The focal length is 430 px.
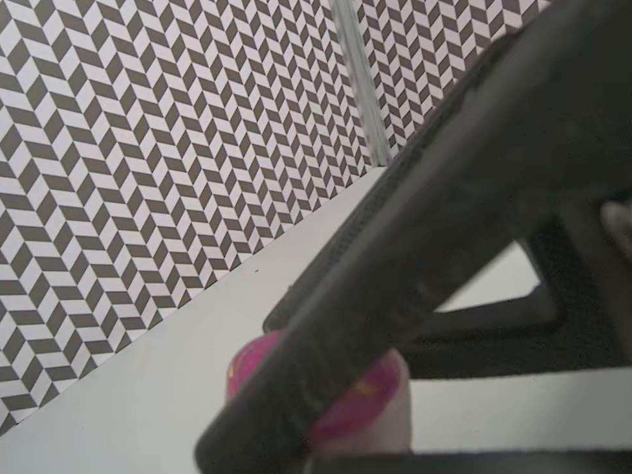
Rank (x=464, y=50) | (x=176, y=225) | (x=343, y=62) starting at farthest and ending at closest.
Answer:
(x=343, y=62) → (x=464, y=50) → (x=176, y=225)

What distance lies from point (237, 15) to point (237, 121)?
15.0cm

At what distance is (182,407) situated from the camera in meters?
0.42

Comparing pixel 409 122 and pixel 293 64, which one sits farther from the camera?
pixel 409 122

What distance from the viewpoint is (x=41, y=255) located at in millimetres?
501

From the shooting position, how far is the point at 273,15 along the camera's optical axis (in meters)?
0.68

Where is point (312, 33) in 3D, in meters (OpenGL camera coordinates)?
(-0.003, 0.330, -0.732)

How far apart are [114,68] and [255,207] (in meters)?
0.28

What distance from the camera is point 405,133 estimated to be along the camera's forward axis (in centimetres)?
82.1

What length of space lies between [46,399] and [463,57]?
74.8 cm

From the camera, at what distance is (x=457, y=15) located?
66.9 centimetres

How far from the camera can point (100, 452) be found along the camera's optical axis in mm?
398

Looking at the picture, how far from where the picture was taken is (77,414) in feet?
1.50

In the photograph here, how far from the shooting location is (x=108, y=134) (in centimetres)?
53.5

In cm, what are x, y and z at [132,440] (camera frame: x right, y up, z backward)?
(-16.9, -17.4, -39.9)

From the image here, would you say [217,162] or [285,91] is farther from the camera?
[285,91]

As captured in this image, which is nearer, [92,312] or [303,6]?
[92,312]

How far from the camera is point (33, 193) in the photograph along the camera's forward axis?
1.598 ft

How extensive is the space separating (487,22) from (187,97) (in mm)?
457

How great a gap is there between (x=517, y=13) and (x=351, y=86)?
0.948 feet

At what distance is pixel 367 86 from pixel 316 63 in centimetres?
11.5

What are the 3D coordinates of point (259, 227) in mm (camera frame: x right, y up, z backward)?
(-90, 14, -702)

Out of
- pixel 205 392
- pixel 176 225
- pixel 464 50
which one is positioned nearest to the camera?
pixel 205 392
